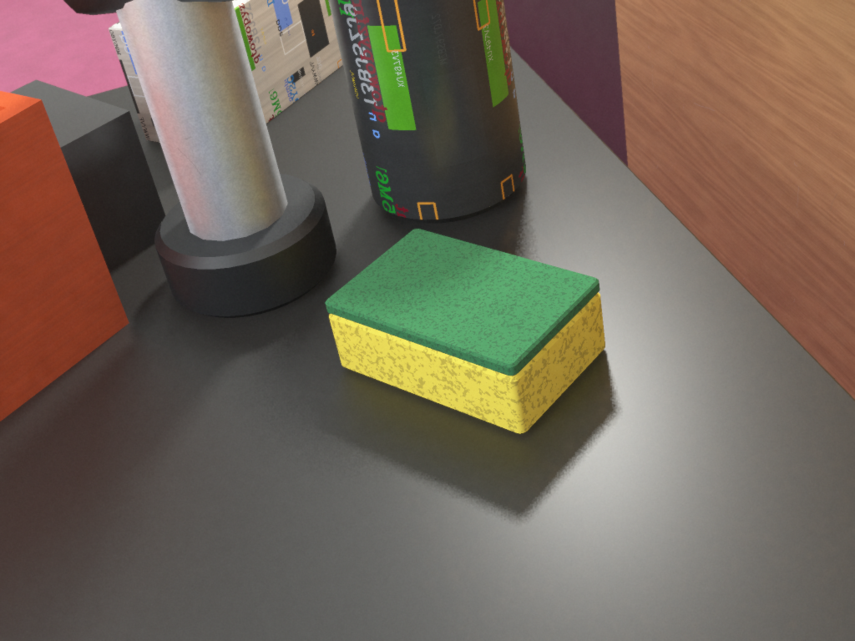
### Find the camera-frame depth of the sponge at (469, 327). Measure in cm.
46.6 centimetres.

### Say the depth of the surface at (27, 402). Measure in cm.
53.7 centimetres.

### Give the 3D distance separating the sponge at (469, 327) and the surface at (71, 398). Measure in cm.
19.3 centimetres.

